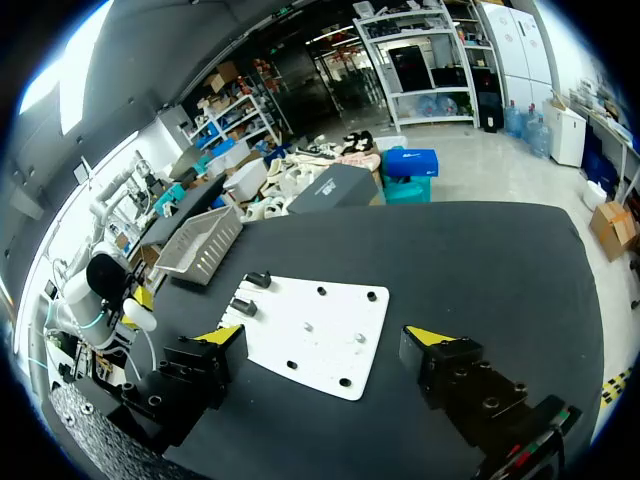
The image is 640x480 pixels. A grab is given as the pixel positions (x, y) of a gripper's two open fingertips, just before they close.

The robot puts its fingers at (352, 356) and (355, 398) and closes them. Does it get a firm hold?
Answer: No

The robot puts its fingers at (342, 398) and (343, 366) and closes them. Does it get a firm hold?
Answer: Yes

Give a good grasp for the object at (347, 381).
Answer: [[332, 395], [358, 368]]

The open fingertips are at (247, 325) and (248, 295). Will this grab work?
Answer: Yes

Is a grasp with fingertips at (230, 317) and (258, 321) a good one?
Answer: No

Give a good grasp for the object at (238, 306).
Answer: [[240, 324], [254, 296]]

